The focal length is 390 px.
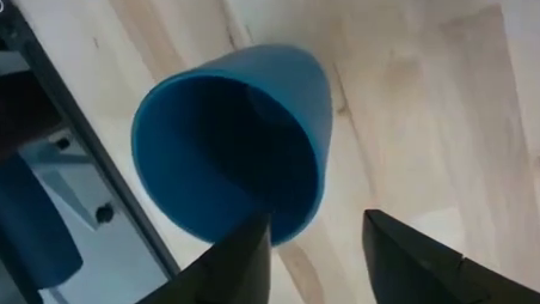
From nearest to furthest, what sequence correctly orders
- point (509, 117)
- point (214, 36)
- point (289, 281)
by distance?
point (509, 117) → point (214, 36) → point (289, 281)

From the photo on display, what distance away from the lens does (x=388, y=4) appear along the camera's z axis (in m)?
0.206

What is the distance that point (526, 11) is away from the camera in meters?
0.188

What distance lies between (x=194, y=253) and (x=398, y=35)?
0.236m

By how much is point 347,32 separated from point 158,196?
0.135 metres

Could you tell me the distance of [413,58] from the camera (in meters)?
0.214

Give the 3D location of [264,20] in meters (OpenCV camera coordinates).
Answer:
(-0.003, -0.076, 0.229)

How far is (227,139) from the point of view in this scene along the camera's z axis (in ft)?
0.741

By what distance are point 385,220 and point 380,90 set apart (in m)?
0.146

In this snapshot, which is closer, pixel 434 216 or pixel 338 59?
pixel 338 59

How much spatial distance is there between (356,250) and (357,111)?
0.357 ft

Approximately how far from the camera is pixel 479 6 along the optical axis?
193 millimetres

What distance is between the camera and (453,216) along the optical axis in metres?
0.249

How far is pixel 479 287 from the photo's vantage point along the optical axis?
0.064 metres

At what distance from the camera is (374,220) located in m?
0.098

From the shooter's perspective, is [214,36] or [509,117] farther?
[214,36]

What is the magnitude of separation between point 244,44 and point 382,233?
0.176m

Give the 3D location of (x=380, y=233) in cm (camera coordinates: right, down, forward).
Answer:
(2.7, 2.0, 9.2)

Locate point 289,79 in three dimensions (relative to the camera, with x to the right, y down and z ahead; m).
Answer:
(0.008, -0.029, 0.157)

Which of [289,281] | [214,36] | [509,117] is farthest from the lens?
[289,281]

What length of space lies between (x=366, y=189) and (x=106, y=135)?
0.197 metres

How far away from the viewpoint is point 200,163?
0.645 ft

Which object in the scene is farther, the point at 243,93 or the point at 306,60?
the point at 243,93
